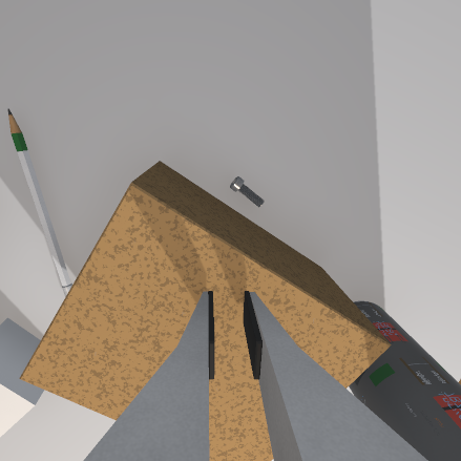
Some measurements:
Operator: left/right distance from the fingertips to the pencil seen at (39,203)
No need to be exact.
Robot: 0.12 m left to line up with the pencil seen at (39,203).
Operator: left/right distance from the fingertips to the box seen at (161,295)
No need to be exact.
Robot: 0.03 m left to line up with the box seen at (161,295).
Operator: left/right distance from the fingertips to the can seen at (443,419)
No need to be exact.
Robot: 0.10 m right to line up with the can seen at (443,419).
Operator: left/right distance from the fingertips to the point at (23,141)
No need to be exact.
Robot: 0.12 m left to line up with the point at (23,141).
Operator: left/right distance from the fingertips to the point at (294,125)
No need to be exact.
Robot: 0.05 m right to line up with the point at (294,125).
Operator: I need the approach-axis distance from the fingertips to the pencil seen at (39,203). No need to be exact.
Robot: Roughly 0.08 m.
